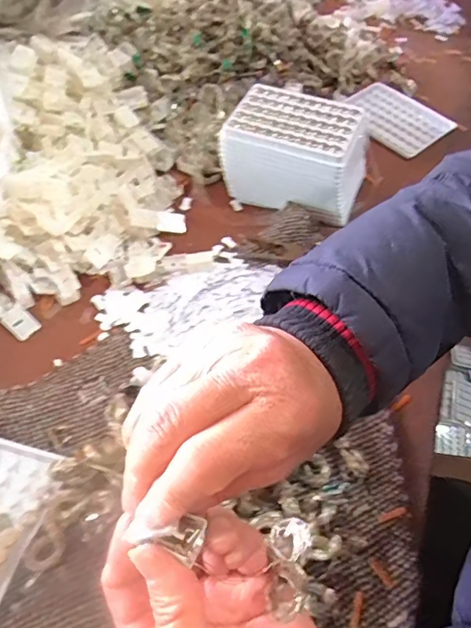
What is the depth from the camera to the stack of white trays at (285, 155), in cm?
53.6
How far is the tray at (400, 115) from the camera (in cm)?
64.5
